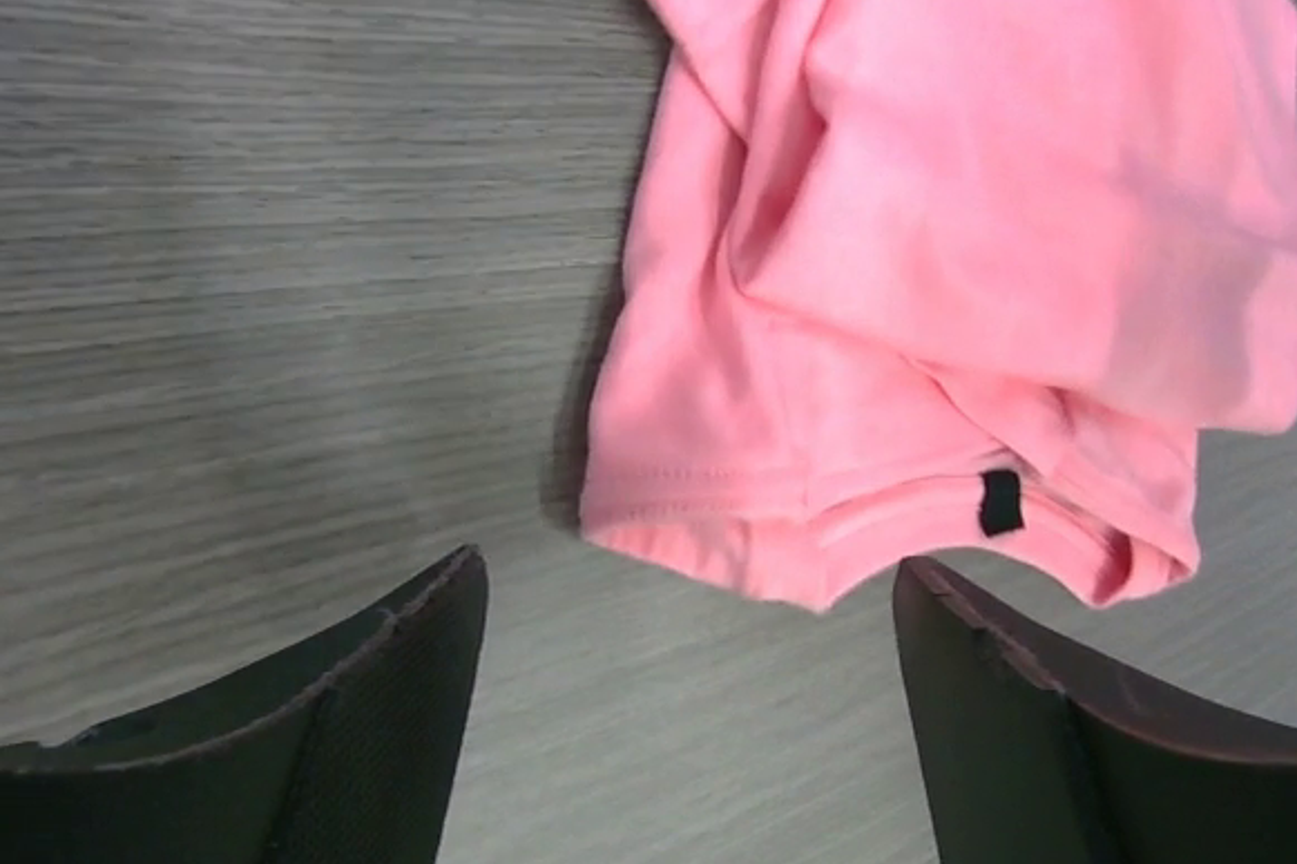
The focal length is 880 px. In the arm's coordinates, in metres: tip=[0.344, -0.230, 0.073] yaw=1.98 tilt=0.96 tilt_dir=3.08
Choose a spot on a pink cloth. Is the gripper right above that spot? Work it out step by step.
Pink cloth: at (978, 210)
Where the gripper would land: (560, 531)
Error right in the picture: about 0.099 m
Error up in the picture: about 0.077 m
Picture right, in the arm's axes = (cos(yaw), sin(yaw)) = (cos(1.98), sin(1.98)) = (-0.398, 0.917)
Picture up, in the arm's axes = (-sin(yaw), cos(yaw)) = (-0.917, -0.398)
Move = error right * picture right + error up * picture up = 0.099 * (-0.398, 0.917) + 0.077 * (-0.917, -0.398) = (-0.110, 0.060) m
Goal = tip + move = (0.344, -0.230) + (-0.110, 0.060) = (0.234, -0.170) m
Length of the move = sqrt((-0.110)^2 + 0.060^2) = 0.125 m
Lined up (within 0.02 m)? 0.125 >= 0.02, so no
